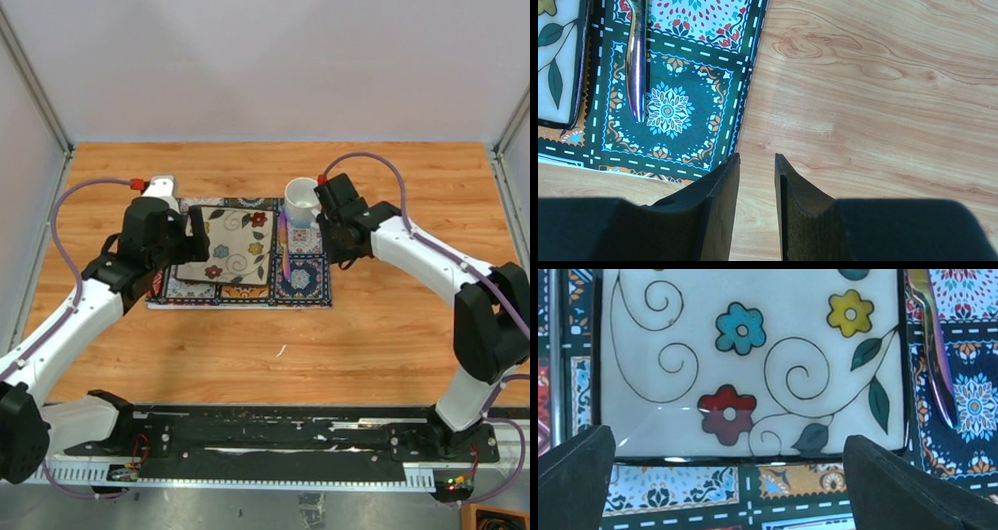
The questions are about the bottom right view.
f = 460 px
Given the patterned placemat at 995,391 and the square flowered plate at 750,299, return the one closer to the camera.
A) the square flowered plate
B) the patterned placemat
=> A) the square flowered plate
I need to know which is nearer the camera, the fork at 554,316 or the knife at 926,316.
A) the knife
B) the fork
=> B) the fork
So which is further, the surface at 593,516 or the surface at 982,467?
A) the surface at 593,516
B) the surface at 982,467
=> B) the surface at 982,467
